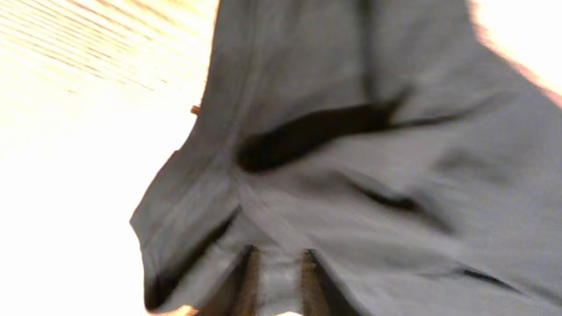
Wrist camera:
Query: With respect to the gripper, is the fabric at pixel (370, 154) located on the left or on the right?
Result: right
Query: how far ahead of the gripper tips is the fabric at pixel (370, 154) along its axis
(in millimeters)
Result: 83 millimeters
